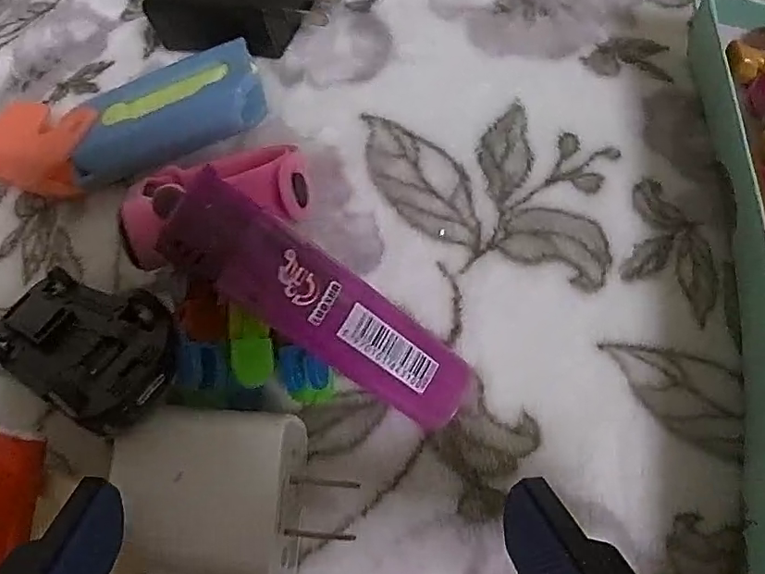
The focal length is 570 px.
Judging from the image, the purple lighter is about 8 centimeters long.
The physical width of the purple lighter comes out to 2 centimeters.
